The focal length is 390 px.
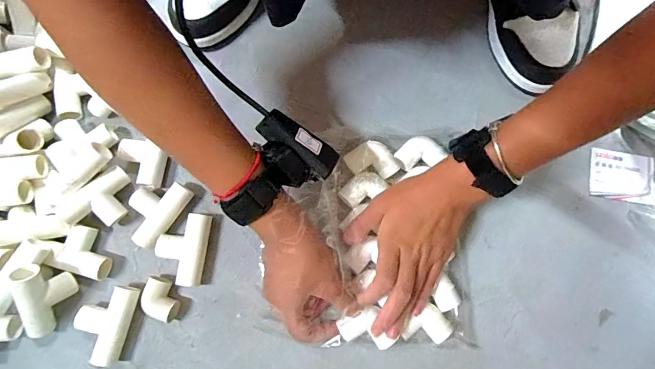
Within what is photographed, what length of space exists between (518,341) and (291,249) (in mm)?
258

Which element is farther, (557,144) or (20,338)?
(20,338)

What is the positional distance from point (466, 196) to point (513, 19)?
0.702 ft

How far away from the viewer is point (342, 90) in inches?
17.56

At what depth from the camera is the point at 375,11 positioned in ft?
1.565

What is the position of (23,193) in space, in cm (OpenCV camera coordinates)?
(-30.3, 0.8, 39.2)

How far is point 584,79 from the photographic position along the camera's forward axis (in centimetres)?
27.9

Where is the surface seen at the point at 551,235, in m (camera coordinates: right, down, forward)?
(0.243, 0.054, 0.420)

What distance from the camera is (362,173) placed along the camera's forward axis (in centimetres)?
41.1

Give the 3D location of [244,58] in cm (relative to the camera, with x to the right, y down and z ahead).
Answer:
(-9.9, -15.1, 46.3)

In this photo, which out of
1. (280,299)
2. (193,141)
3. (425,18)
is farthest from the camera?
(425,18)

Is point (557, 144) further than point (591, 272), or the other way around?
point (591, 272)

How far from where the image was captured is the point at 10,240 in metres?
0.378

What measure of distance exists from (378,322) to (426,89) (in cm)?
26.7

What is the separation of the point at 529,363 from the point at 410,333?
0.129 metres

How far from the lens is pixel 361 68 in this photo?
1.500ft

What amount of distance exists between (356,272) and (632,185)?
0.325 meters

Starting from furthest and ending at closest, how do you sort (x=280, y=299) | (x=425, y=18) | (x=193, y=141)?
1. (x=425, y=18)
2. (x=280, y=299)
3. (x=193, y=141)

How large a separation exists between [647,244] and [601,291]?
0.244ft

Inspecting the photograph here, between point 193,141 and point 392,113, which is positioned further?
point 392,113

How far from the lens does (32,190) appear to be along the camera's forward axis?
15.85 inches

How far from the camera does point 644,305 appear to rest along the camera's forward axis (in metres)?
0.403

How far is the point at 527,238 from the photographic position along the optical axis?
0.420 meters
